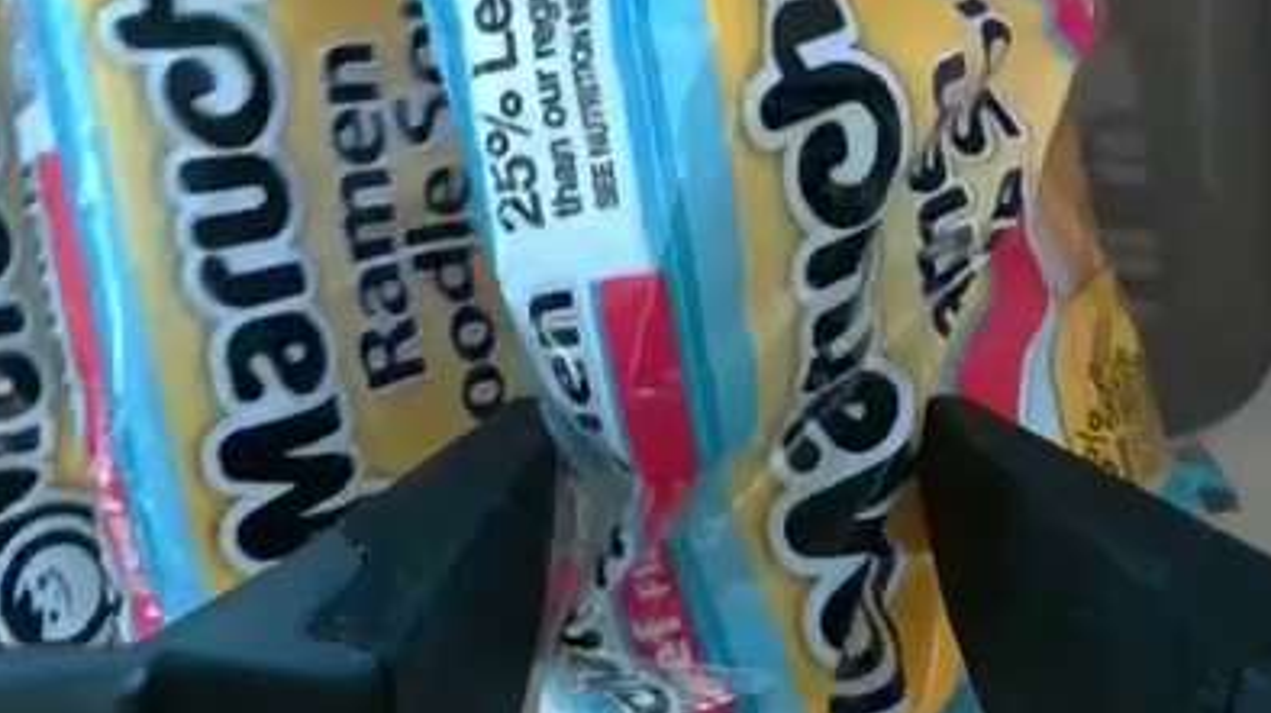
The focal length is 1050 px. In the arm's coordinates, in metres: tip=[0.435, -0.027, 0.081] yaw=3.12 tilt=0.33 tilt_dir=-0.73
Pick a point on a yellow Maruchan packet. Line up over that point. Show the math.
Yellow Maruchan packet: pixel (808, 214)
Where the gripper would land: (734, 435)
Offset right in the image ≈ 0.008 m
Offset up in the image ≈ 0.025 m
Image right, in the arm's axes = (cos(yaw), sin(yaw)) = (cos(3.12), sin(3.12)) = (-1.000, 0.022)
Image up, in the arm's axes = (-sin(yaw), cos(yaw)) = (-0.022, -1.000)
Move = offset right × image right + offset up × image up = 0.008 × (-1.000, 0.022) + 0.025 × (-0.022, -1.000) = (-0.009, -0.025) m
New position = tip + move = (0.435, -0.027) + (-0.009, -0.025) = (0.426, -0.052) m
Length of the move = √((-0.009)² + (-0.025)²) = 0.027 m
Already lined up (within 0.02 m)? 0.027 ≥ 0.02, so no
